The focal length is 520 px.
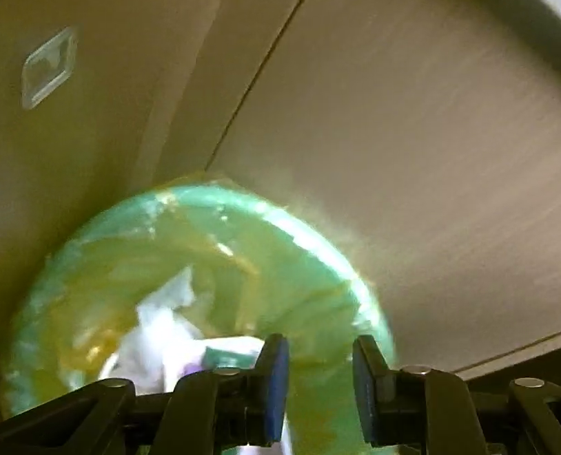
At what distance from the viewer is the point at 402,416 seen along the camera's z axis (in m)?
0.095

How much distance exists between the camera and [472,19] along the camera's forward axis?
0.784ft

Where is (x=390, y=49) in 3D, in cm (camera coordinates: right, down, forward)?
(6.3, -10.3, 27.7)

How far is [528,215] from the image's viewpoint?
1.057ft

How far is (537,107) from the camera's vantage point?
0.260 meters

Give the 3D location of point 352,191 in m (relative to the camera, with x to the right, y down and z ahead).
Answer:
(0.053, -0.027, 0.375)

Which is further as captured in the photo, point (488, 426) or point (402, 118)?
point (402, 118)

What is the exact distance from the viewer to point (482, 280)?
38.8 centimetres

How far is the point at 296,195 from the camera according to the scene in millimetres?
399

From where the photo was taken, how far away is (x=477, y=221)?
347 mm

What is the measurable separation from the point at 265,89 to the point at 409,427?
0.279 m

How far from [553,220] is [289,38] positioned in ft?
0.703

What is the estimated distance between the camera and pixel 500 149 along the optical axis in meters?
0.293

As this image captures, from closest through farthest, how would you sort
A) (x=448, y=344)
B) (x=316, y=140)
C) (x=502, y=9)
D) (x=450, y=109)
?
(x=502, y=9) → (x=450, y=109) → (x=316, y=140) → (x=448, y=344)

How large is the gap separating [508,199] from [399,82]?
11.1 cm

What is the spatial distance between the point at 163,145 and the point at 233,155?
56 mm

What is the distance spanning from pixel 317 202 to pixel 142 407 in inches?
12.38

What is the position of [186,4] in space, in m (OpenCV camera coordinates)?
(-0.050, -0.115, 0.243)

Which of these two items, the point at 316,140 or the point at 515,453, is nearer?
the point at 515,453

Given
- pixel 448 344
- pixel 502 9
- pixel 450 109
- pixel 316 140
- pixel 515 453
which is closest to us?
pixel 515 453

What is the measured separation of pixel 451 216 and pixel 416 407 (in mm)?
279

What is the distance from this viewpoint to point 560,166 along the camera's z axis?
11.08 inches

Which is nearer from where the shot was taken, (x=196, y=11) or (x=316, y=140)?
(x=196, y=11)
